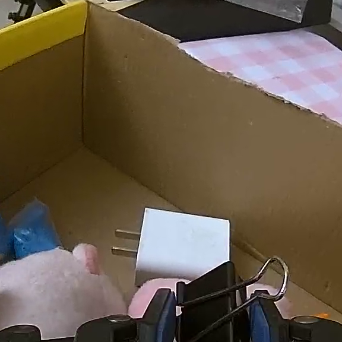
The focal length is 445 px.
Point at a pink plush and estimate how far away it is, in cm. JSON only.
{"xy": [52, 286], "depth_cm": 16.6}
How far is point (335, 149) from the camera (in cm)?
19.9
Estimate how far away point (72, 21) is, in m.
0.24
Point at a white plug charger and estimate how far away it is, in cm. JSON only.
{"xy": [183, 245], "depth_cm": 23.9}
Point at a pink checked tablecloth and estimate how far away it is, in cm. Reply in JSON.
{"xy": [284, 67], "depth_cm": 46.7}
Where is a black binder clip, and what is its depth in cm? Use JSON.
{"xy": [207, 334], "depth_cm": 12.8}
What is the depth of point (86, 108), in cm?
29.1
